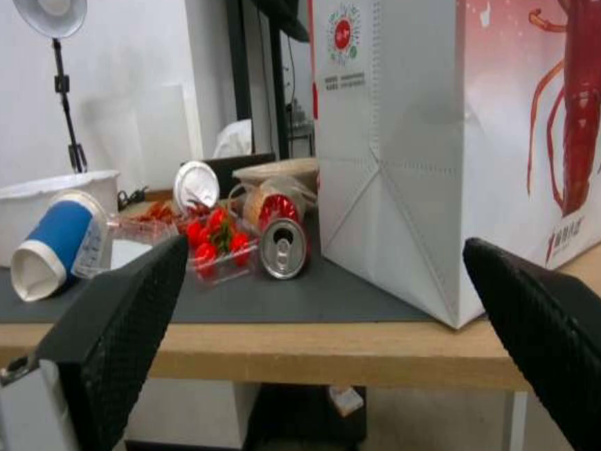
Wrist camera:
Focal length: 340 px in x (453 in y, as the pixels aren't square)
Say how far the spot at (186, 155) is from the spot at (241, 76). (Unit: inches)
=> 9.7
I want to know how far the food delivery bag near (447, 133) is from the spot at (394, 81). (Unit: inches)
=> 2.5
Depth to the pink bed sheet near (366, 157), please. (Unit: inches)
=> Not in the image.
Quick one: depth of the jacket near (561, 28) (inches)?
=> Not in view.
